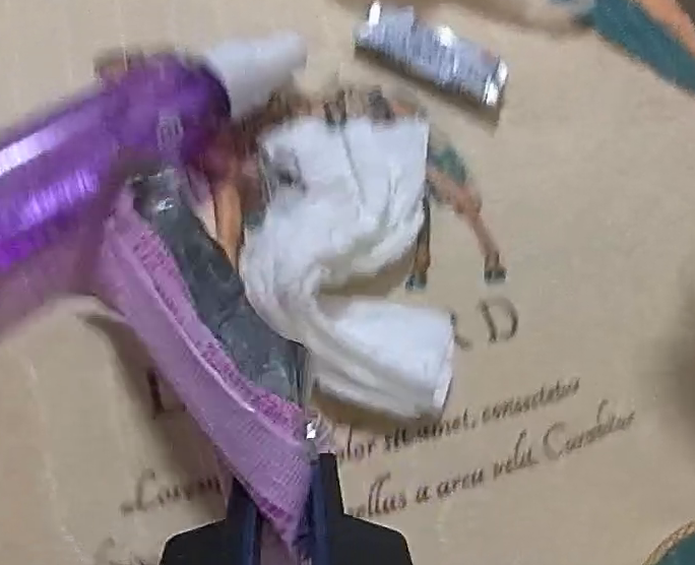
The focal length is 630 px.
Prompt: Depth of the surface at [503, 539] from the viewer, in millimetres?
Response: 157 millimetres

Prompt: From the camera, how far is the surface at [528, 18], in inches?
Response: 10.1 inches

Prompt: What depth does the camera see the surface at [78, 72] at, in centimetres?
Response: 18.9 centimetres

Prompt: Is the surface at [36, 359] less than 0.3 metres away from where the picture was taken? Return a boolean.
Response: True

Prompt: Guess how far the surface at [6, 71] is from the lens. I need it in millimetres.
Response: 182 millimetres

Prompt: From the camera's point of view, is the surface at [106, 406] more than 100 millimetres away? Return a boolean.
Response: True

